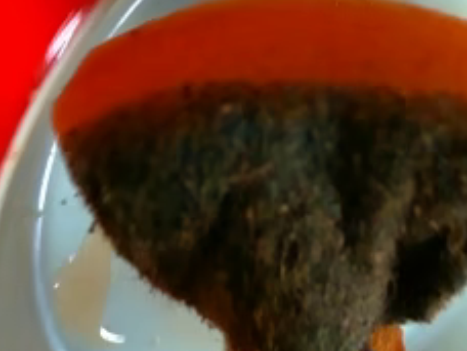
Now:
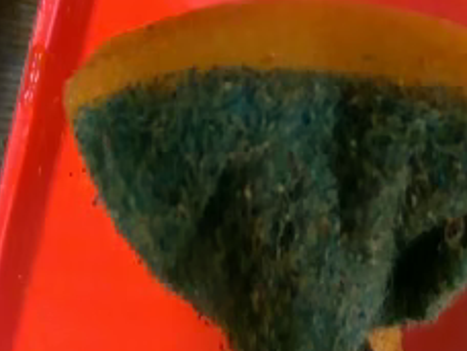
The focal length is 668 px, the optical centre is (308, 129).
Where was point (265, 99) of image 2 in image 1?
moved
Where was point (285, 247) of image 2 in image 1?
moved
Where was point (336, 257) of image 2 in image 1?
moved
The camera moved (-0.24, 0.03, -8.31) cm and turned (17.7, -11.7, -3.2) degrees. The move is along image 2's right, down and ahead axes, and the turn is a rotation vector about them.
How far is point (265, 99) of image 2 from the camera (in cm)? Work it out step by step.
Match in image 1: it moved, so can't triangulate
Estimated depth: about 7.2 cm
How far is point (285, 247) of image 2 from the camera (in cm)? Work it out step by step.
Match in image 1: it moved, so can't triangulate
Estimated depth: about 7.3 cm
